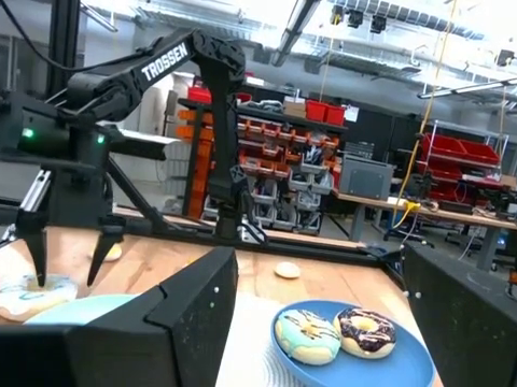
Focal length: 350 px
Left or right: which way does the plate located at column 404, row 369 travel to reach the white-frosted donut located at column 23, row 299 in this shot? Left.
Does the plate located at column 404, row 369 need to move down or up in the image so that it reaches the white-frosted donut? Up.
